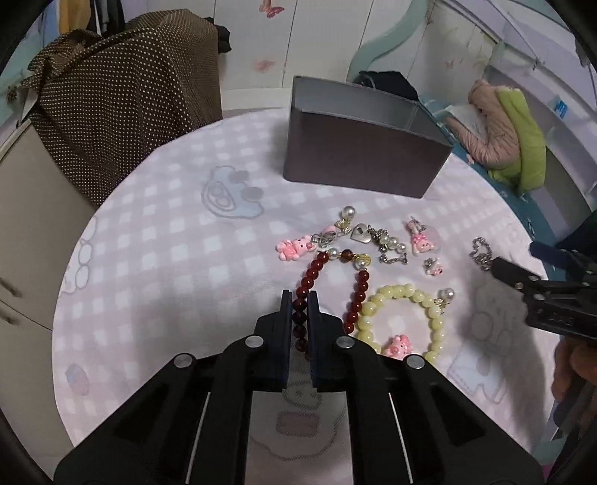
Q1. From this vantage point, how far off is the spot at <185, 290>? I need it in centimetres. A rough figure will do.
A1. 13

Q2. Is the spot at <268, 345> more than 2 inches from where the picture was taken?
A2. yes

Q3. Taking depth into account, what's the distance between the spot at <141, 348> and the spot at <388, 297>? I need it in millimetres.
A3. 163

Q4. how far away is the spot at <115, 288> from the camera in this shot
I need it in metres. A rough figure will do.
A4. 0.12

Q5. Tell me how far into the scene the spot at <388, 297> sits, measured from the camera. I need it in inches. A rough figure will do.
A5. 6

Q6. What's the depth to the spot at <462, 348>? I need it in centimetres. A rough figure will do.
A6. 13

